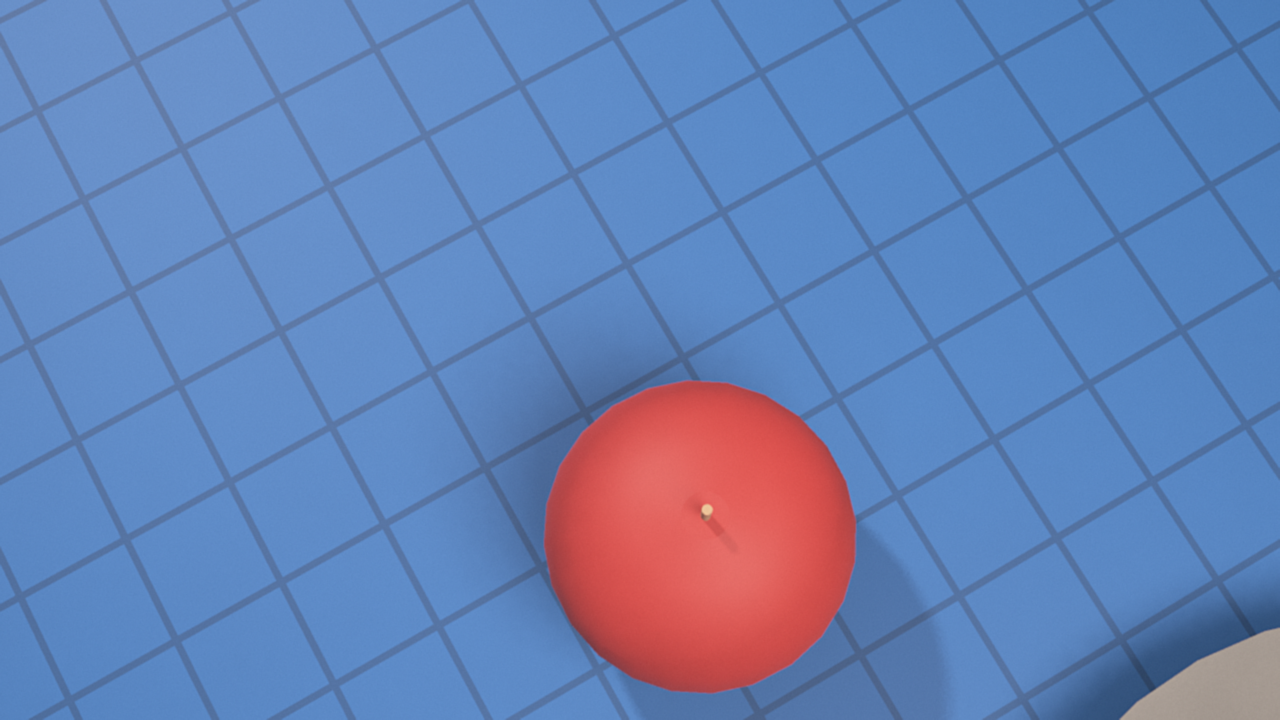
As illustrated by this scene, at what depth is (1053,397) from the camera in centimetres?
46.1

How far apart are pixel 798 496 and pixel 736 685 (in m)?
0.053

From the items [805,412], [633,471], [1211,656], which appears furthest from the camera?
[805,412]

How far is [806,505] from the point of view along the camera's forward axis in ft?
1.260

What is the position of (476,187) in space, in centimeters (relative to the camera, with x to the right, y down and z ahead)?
(-5.0, -5.3, 47.6)

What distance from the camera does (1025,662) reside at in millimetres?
443

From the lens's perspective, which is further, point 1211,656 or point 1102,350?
point 1102,350

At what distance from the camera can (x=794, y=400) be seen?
461mm

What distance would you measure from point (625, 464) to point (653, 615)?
0.123 feet

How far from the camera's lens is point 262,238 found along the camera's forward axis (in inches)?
18.59

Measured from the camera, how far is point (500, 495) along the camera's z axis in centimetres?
45.4

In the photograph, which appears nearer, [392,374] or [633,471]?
[633,471]

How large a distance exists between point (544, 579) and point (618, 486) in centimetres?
7.6

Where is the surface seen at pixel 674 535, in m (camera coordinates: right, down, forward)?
(0.008, 0.042, 0.376)

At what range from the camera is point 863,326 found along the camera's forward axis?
0.466 meters

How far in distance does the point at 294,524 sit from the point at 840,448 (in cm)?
16.0

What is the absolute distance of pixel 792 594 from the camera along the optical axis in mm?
381

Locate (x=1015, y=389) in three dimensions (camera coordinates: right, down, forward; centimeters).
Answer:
(11.1, 0.9, 46.1)

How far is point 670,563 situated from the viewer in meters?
0.376

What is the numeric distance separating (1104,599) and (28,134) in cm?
35.1

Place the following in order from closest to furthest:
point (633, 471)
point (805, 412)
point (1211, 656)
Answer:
1. point (633, 471)
2. point (1211, 656)
3. point (805, 412)

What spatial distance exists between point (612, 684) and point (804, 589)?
0.274ft
